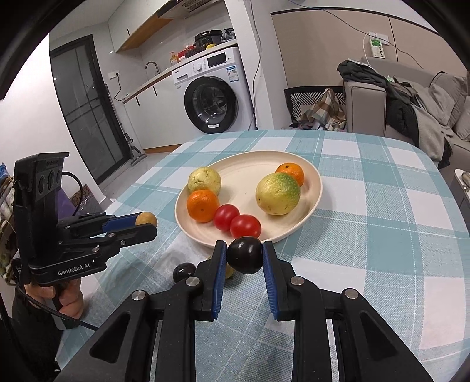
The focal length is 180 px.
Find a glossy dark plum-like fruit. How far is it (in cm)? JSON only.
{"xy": [244, 255], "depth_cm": 10.9}
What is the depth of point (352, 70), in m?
0.602
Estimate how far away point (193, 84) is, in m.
1.088
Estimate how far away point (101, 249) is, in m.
0.115
